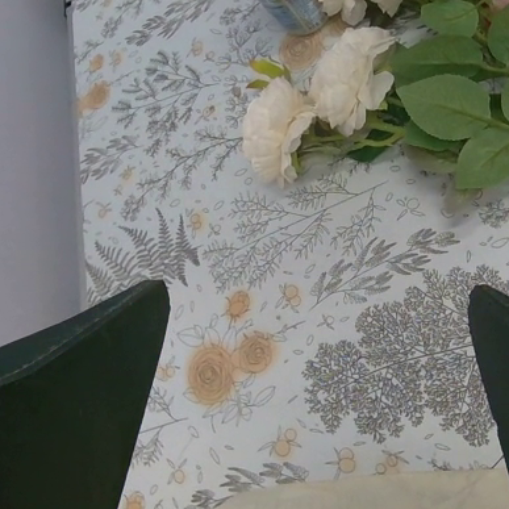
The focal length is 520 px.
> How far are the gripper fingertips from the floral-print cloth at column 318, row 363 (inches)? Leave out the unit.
8.5
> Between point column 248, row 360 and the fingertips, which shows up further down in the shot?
point column 248, row 360
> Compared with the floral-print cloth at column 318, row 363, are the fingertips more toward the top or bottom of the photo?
top
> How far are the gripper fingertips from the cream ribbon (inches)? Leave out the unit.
8.6
